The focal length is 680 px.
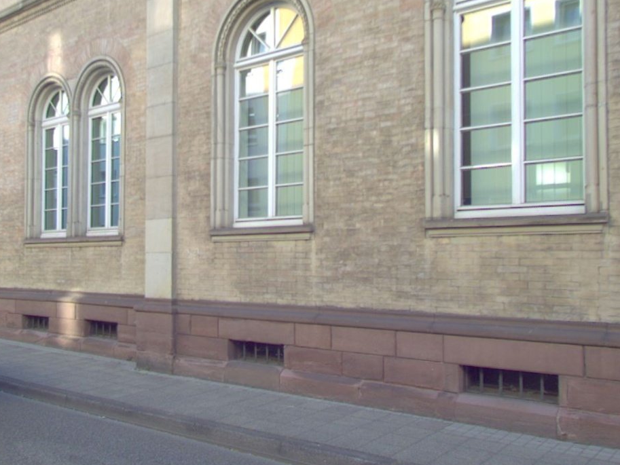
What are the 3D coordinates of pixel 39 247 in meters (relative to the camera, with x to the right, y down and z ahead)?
(-4.62, 0.25, 11.09)

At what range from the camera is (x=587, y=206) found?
20.1 feet

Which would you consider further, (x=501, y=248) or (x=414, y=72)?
(x=414, y=72)

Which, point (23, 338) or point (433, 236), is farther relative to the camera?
point (23, 338)

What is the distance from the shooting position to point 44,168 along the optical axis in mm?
11544

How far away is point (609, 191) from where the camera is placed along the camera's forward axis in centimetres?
580

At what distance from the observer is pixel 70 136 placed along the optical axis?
10.7 meters

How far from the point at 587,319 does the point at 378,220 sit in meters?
2.08

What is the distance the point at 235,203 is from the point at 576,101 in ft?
12.6

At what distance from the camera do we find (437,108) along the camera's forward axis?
670 centimetres

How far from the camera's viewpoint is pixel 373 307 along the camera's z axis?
23.0 ft

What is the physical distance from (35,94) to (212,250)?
17.6 ft

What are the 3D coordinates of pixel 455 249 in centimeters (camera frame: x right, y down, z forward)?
(131, 15, 653)

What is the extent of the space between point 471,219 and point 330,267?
1.63m

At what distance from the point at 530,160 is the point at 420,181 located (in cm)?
97

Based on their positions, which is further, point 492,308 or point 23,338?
point 23,338

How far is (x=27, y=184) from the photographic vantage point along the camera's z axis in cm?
1144

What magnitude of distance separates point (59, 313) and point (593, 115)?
8.18 m

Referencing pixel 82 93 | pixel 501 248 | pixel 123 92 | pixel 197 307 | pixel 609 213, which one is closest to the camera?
pixel 609 213

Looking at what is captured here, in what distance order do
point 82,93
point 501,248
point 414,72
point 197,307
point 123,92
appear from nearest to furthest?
1. point 501,248
2. point 414,72
3. point 197,307
4. point 123,92
5. point 82,93

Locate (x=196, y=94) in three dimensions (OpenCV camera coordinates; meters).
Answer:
(-1.46, -1.72, 8.58)

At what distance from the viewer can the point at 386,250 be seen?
6944mm

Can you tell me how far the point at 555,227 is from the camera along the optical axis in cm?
602
